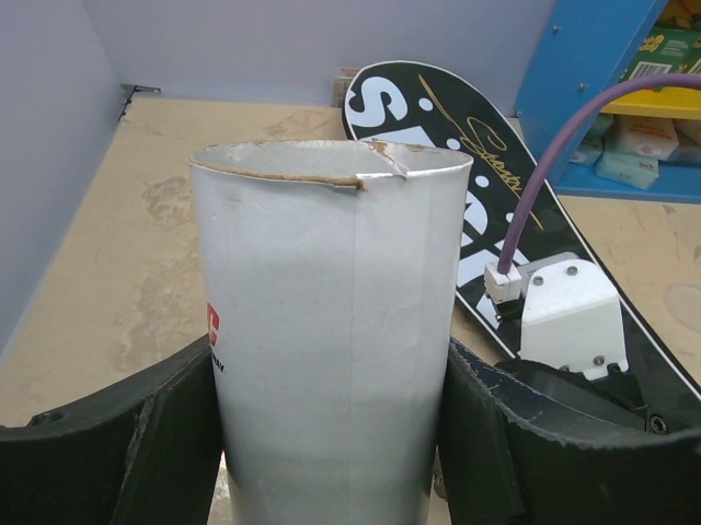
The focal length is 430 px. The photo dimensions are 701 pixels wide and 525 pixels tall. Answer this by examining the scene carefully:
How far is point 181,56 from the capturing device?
62.4 centimetres

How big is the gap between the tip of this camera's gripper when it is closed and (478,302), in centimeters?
32.8

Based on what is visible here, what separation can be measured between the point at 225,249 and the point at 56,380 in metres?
0.42

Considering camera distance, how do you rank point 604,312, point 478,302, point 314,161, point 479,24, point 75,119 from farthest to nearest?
1. point 479,24
2. point 75,119
3. point 478,302
4. point 604,312
5. point 314,161

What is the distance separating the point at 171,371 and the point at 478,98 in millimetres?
622

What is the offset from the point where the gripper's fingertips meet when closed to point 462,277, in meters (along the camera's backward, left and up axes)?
(-0.315, -0.122, 0.012)

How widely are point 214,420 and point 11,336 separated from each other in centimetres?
43.4

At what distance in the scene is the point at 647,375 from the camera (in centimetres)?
41.6

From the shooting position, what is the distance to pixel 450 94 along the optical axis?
0.61 meters

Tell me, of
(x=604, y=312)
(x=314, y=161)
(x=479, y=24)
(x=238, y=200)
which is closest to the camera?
(x=238, y=200)

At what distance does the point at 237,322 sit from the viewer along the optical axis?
87 millimetres

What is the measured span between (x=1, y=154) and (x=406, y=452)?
52.4 centimetres

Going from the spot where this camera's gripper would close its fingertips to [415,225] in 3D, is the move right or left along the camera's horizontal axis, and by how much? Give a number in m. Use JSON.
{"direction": "right", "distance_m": 0.019}

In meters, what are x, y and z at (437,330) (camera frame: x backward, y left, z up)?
(-0.095, -0.018, -0.014)

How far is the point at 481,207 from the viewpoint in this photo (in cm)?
52.2

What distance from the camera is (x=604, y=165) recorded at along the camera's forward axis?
0.57m

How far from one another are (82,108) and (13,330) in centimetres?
30.5

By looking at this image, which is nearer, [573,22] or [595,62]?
[595,62]

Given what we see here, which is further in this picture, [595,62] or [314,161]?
[595,62]

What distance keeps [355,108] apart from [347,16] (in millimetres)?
145

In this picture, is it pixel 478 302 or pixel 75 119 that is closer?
pixel 478 302

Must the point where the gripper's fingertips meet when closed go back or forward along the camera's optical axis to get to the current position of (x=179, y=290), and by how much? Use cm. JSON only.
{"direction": "forward", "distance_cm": 31.2}

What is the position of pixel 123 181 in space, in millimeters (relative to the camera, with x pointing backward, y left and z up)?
(-544, 301, 109)

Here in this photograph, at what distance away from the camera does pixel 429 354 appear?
95mm

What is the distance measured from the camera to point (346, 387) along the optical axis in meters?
0.09

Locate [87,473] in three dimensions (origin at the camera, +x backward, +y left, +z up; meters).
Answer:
(-0.061, 0.039, -0.030)

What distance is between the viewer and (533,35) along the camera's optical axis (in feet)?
1.96
